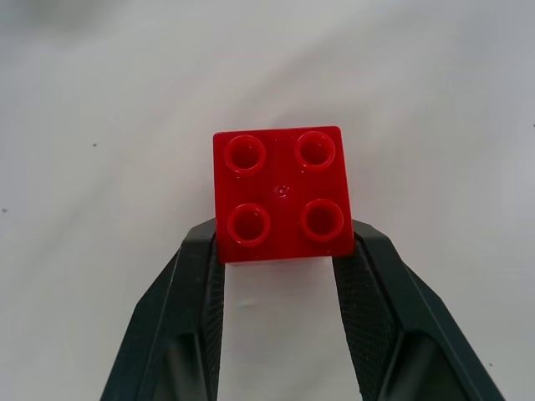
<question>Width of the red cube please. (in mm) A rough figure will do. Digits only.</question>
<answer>33</answer>
